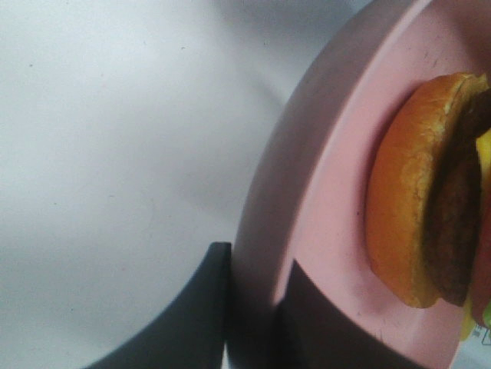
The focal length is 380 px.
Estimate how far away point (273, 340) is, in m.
0.079
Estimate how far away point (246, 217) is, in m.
0.086
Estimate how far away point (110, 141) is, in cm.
22.3
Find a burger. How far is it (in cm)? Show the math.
Pixel: (418, 193)
Endpoints: (404, 302), (453, 74)
Apparent span = √((453 - 404)² + (302 - 74)²) = 233 px
Actual span ≈ 8.4 cm
Distance = focal length × actual span / apparent span = 380 × 8.4 / 233 = 13.7 cm
